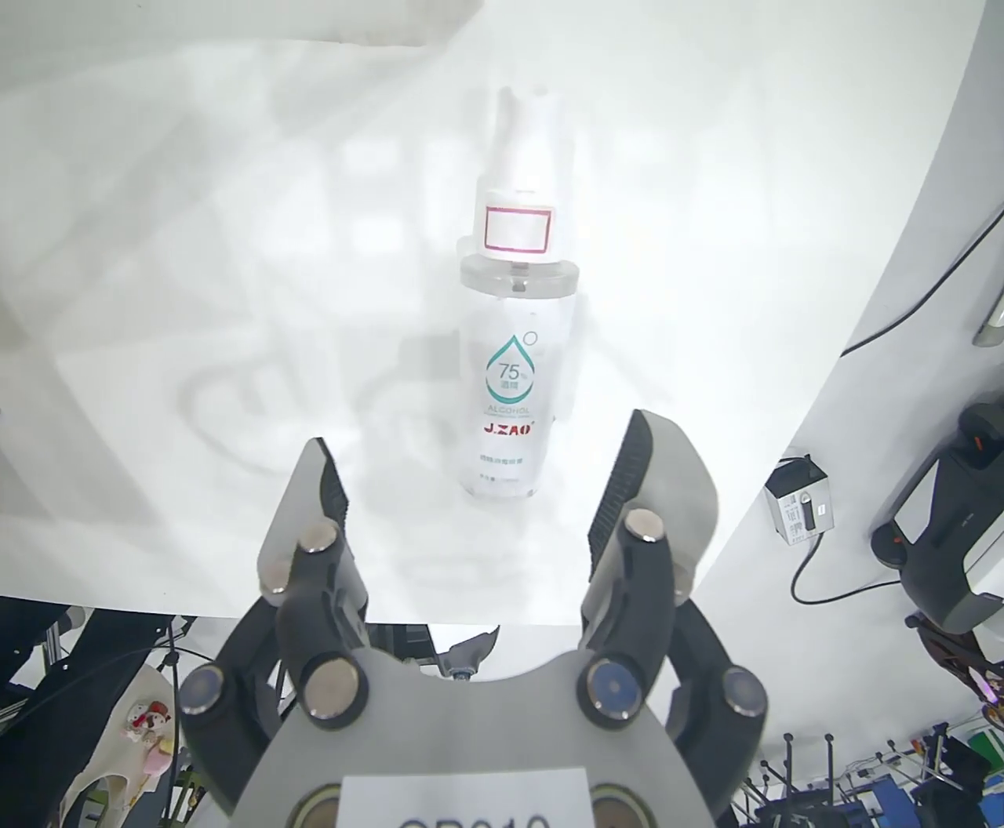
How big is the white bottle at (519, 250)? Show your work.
Physical size: about 14.5 cm
Edges: (517, 496), (521, 98)
Apparent size = sqrt((521 - 517)^2 + (496 - 98)^2) = 398 px
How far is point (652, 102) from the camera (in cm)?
11.7
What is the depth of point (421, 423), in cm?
19.1
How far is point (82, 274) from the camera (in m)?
0.149
